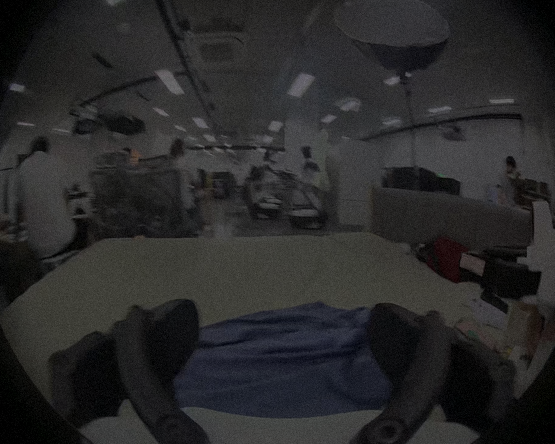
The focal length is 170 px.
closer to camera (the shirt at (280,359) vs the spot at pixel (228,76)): The shirt at (280,359)
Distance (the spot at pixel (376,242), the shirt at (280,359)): 1.01 m
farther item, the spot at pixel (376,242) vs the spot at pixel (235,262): The spot at pixel (376,242)
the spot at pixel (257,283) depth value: 0.57 m
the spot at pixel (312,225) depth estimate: 3.12 m
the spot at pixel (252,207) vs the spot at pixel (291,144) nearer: The spot at pixel (252,207)
